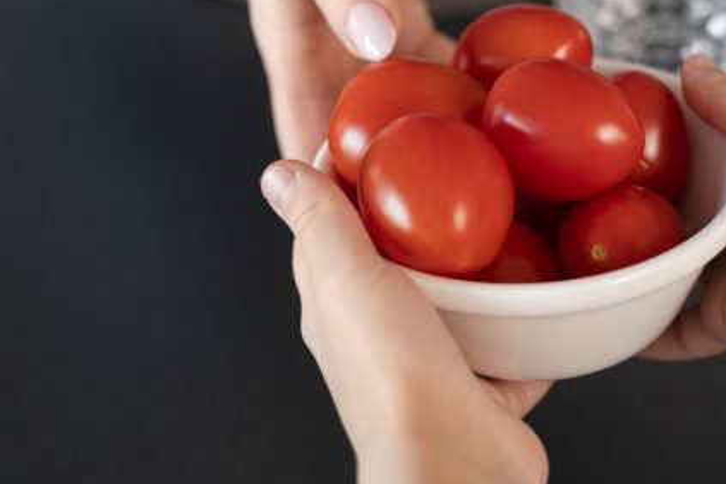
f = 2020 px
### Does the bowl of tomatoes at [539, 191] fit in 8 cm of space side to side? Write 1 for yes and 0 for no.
0

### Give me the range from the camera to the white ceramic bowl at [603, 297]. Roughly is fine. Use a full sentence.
Measured from the camera, the white ceramic bowl at [603, 297] is 61 cm away.

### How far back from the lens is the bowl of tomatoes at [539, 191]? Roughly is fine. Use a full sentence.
In this image, the depth of the bowl of tomatoes at [539, 191] is roughly 66 cm.

